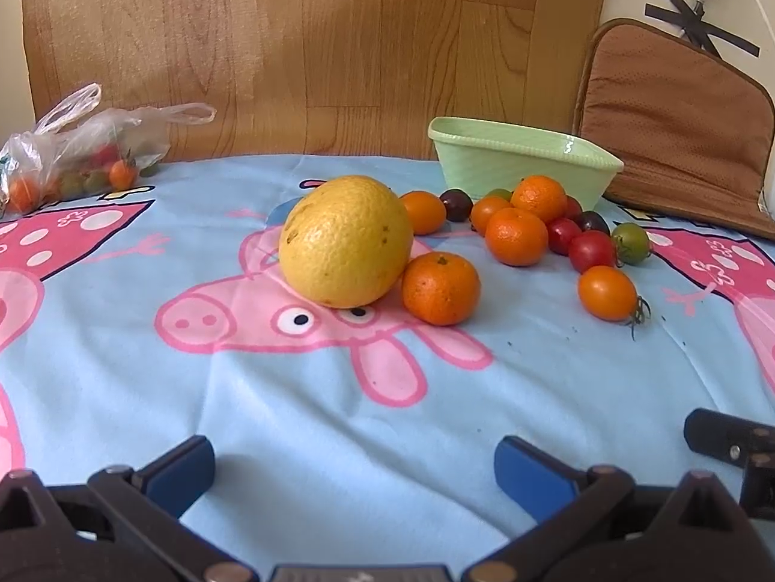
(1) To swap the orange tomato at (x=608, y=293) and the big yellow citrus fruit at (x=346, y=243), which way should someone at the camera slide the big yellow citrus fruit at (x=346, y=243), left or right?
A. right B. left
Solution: A.
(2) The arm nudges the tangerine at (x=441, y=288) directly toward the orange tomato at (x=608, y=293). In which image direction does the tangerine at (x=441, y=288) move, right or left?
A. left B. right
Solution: B.
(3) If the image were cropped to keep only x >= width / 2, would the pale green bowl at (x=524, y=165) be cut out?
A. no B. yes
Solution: A.
